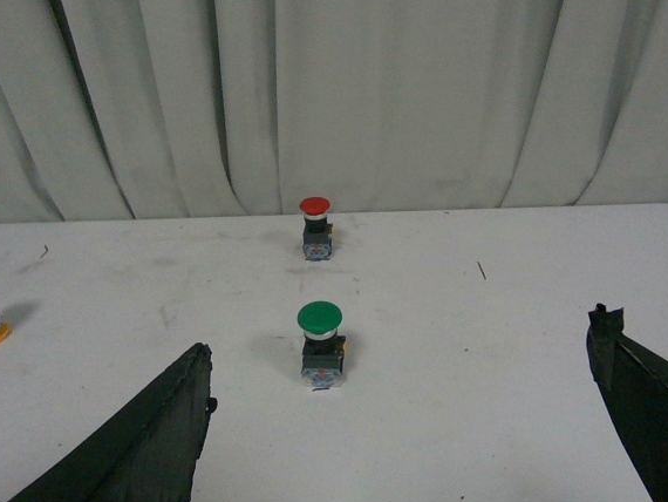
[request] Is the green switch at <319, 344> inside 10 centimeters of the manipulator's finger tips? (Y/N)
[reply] N
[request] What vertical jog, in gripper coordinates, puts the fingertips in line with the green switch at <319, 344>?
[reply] 20.6 centimeters down
